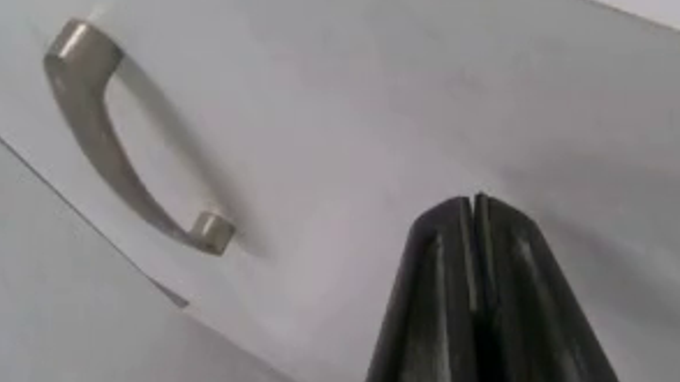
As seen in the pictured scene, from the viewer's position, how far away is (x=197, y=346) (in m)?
0.979

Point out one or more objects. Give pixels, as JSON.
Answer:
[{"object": "metal handle", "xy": [100, 133]}]

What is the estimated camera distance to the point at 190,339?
0.984m

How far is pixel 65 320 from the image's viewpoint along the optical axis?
1022 millimetres

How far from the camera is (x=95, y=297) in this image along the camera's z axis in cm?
102.7

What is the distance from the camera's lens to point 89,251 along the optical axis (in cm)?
105.4

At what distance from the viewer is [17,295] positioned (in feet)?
3.442
